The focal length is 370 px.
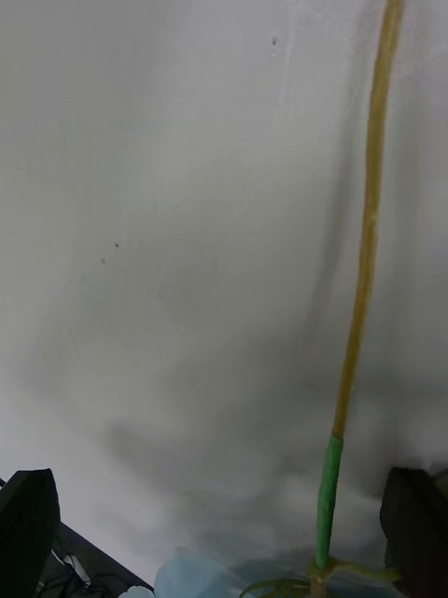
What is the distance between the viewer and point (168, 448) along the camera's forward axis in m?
0.128

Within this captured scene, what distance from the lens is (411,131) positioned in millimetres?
61

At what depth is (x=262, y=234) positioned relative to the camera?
78 millimetres

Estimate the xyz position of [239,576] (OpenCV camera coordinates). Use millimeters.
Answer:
(8, 121, 159)

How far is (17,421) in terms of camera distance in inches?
6.03

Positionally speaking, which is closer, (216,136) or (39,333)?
(216,136)

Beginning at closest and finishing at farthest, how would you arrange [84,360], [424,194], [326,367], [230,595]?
[424,194] → [326,367] → [84,360] → [230,595]

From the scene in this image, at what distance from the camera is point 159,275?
92 mm

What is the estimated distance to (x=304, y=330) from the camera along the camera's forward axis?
87mm

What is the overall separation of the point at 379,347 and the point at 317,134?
48 mm

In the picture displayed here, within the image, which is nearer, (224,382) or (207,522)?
(224,382)

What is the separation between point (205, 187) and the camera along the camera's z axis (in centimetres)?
7.7

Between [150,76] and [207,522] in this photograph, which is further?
[207,522]

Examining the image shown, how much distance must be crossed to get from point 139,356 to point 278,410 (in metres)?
0.043

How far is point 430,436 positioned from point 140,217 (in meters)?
0.089

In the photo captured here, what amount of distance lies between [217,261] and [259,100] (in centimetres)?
3.4

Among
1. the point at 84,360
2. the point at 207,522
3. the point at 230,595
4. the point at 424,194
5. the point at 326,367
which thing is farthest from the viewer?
the point at 230,595

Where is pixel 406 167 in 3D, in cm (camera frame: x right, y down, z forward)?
(3.3, -2.3, 6.4)

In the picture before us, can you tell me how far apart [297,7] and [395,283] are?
0.171ft

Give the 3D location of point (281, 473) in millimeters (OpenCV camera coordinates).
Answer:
(19, 55, 116)

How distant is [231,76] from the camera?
6.5 centimetres

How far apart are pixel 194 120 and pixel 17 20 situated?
1.61 inches

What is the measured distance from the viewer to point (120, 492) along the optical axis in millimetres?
156
